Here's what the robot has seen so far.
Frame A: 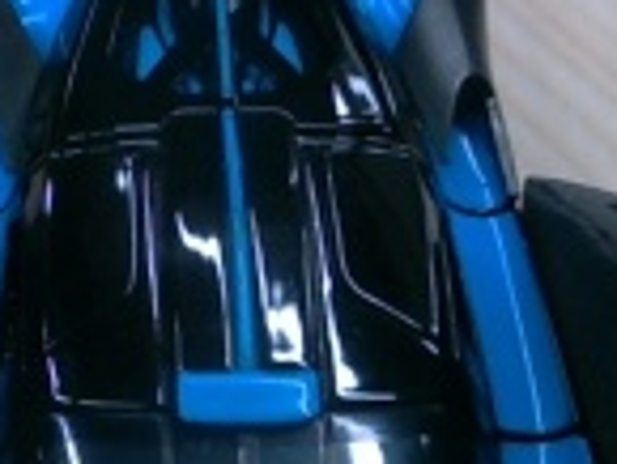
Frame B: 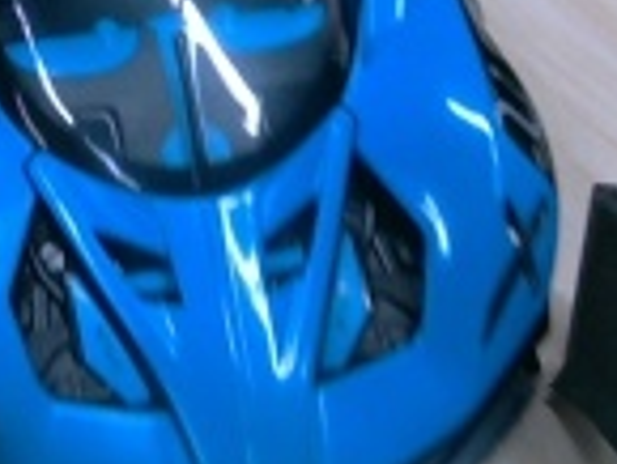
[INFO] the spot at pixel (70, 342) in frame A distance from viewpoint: 7.2 centimeters
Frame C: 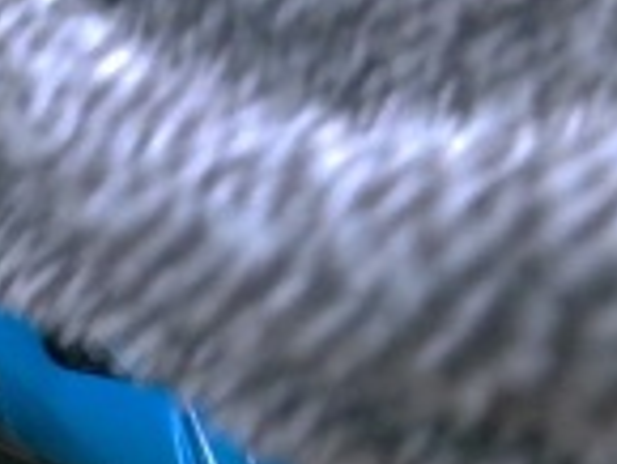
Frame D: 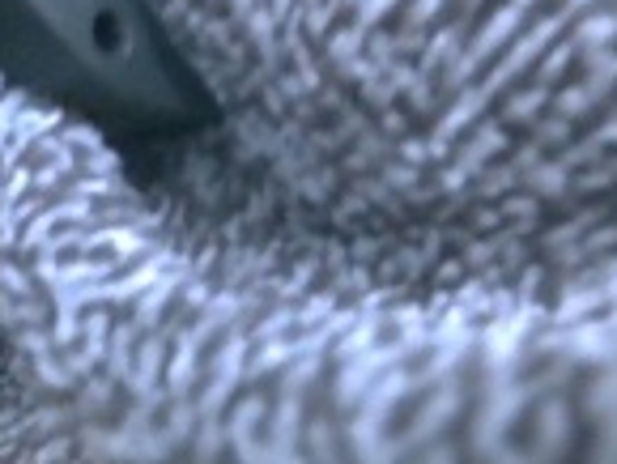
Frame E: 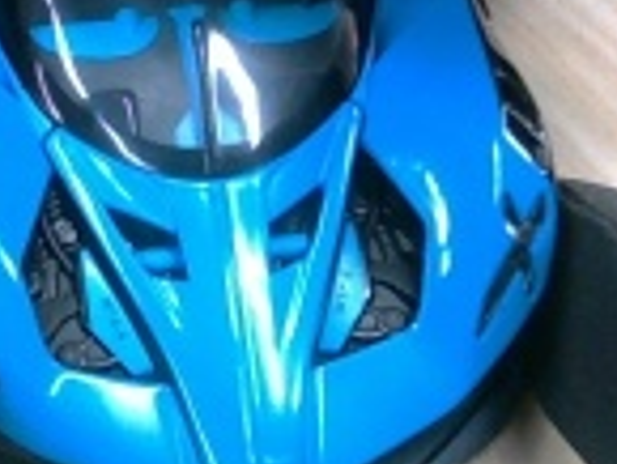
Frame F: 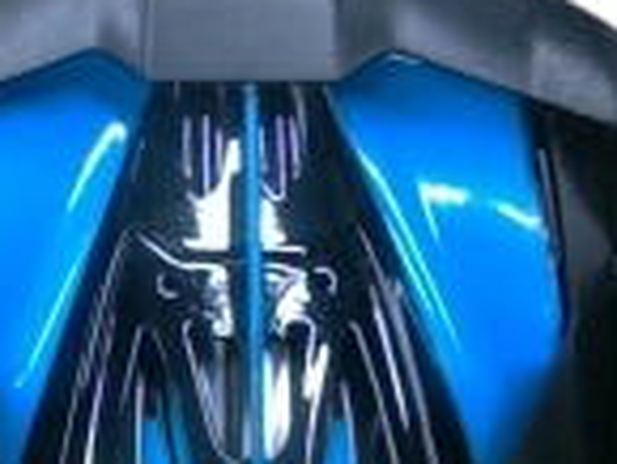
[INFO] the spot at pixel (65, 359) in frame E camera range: 8.2 centimeters
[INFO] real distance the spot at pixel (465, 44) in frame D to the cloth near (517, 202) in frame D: 0.9 centimeters
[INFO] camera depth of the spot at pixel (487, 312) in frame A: 8.0 centimeters
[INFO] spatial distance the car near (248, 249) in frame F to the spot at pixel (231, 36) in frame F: 1.7 centimeters
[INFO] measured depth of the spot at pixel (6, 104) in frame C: 5.0 centimeters
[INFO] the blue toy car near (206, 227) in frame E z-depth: 8.7 centimeters
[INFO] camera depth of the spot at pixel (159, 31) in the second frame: 8.0 centimeters
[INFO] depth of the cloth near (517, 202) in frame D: 5.5 centimeters
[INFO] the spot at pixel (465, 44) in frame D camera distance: 5.2 centimeters
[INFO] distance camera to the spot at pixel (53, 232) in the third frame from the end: 5.2 centimeters
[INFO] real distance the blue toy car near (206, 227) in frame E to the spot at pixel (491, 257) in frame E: 2.6 centimeters
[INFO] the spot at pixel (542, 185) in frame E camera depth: 8.3 centimeters
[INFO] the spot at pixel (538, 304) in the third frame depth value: 4.5 centimeters
